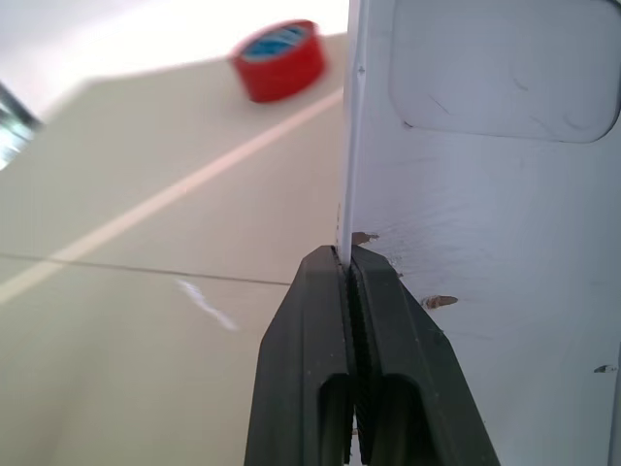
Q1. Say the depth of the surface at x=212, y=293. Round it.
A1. 32 cm

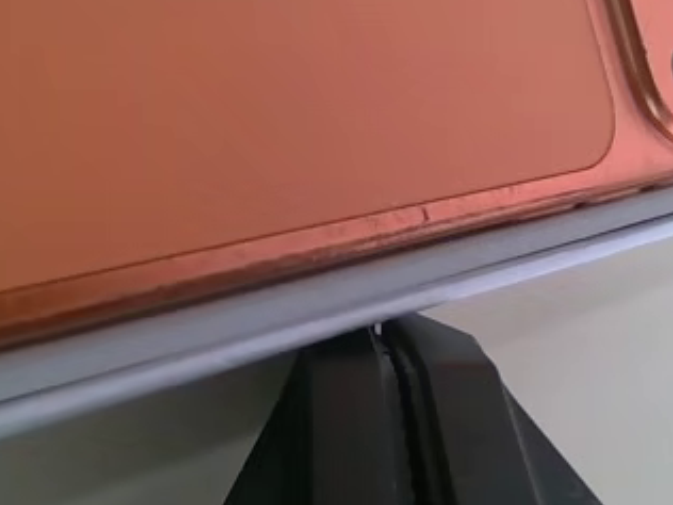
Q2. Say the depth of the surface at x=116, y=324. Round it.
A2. 7 cm

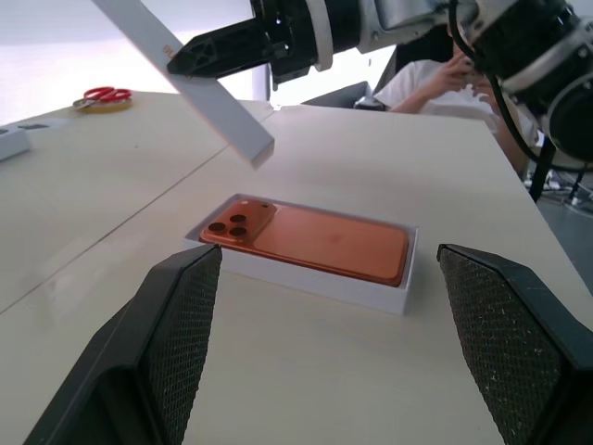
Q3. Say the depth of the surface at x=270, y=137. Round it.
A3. 29 cm

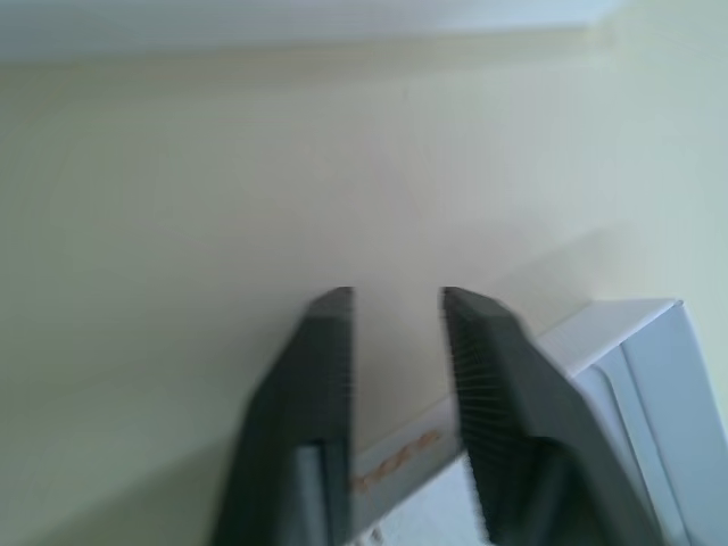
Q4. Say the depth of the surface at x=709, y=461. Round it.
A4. 14 cm

